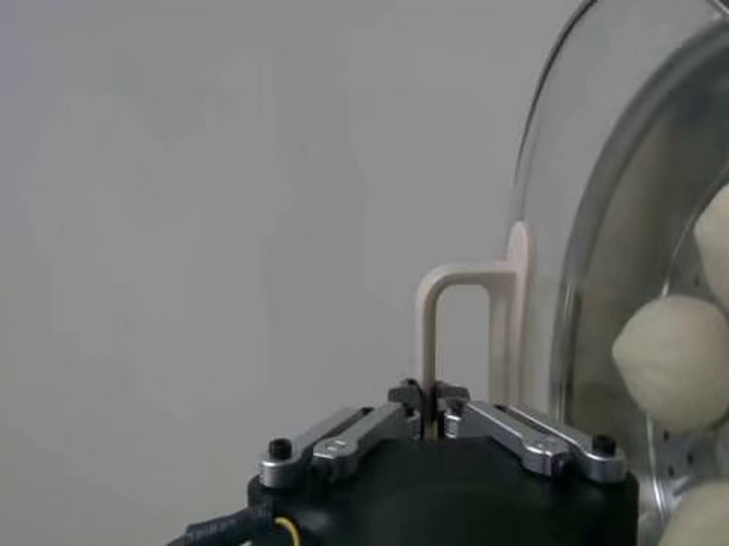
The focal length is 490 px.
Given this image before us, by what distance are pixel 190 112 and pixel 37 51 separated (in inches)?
6.81

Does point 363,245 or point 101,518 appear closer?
point 363,245

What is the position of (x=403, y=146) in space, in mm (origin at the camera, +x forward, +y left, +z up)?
(516, -42, 134)

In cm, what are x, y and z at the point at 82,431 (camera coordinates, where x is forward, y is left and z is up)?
(57.4, 32.0, -18.0)

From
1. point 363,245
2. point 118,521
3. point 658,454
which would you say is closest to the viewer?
point 658,454

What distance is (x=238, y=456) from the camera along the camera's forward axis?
558mm

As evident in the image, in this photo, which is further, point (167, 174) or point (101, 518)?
point (101, 518)

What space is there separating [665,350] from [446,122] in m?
0.34

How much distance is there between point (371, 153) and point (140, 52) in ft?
0.88

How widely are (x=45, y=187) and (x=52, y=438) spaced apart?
0.28 m

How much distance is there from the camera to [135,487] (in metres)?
0.57

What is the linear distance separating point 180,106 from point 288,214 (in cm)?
16.2

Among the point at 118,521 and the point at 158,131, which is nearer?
the point at 158,131

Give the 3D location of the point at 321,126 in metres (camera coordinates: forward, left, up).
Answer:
(0.523, 0.045, 0.155)

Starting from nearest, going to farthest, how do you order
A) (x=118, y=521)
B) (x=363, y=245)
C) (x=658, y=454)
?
(x=658, y=454) → (x=363, y=245) → (x=118, y=521)

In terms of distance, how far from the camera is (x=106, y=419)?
57.0cm

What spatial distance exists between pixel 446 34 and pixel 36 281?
1.704 ft

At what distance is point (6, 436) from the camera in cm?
58.3

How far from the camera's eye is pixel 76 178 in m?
0.55

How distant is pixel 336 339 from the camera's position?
0.54m

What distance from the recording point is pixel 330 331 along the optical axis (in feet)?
1.76

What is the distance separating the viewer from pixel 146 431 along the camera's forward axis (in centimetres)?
56.7

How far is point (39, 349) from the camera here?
570 mm
